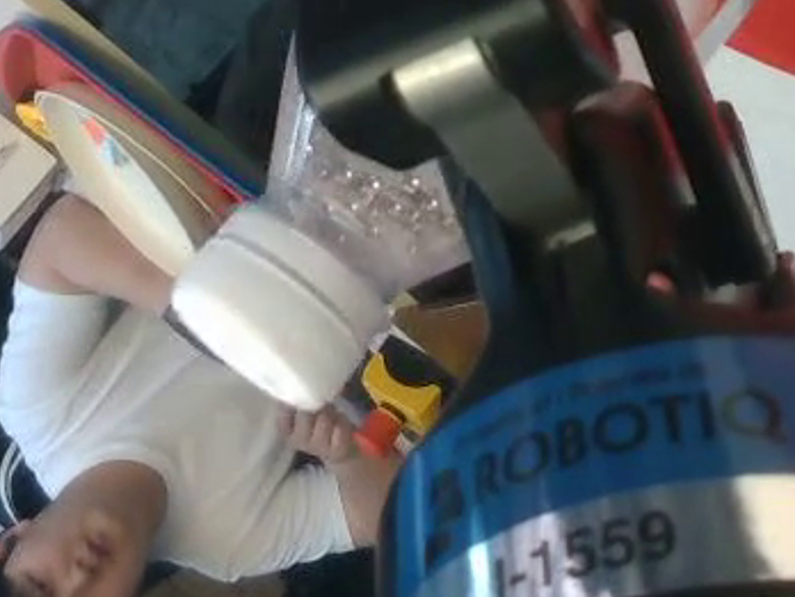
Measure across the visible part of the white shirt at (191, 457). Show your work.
Real size: about 54.1 cm
Opposite edges: (2, 348), (349, 548)
Apparent size = sqrt((349 - 2)^2 + (548 - 348)^2) = 401 px
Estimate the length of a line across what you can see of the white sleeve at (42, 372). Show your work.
Real size: about 10.0 cm
Opposite edges: (1, 364), (77, 379)
Apparent size = sqrt((77 - 1)^2 + (379 - 364)^2) = 77 px
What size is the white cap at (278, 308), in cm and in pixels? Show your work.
Real size: about 3.1 cm
Opposite edges: (201, 250), (355, 365)
Apparent size = sqrt((355 - 201)^2 + (365 - 250)^2) = 192 px
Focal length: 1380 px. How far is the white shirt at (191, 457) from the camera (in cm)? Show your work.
Depth = focal length * real size / apparent size = 1380 * 54.1 / 401 = 186.2 cm
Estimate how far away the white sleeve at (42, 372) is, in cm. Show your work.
Depth = focal length * real size / apparent size = 1380 * 10.0 / 77 = 179.2 cm
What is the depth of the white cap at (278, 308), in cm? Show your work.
Depth = focal length * real size / apparent size = 1380 * 3.1 / 192 = 22.3 cm
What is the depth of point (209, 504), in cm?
188.0
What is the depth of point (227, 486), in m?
1.883
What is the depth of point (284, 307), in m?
0.216
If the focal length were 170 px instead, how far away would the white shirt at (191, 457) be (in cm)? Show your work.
Depth = focal length * real size / apparent size = 170 * 54.1 / 401 = 22.9 cm
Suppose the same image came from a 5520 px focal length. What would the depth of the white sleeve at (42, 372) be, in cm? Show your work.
Depth = focal length * real size / apparent size = 5520 * 10.0 / 77 = 716.9 cm
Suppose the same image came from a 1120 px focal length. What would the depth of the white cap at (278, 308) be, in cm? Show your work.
Depth = focal length * real size / apparent size = 1120 * 3.1 / 192 = 18.1 cm
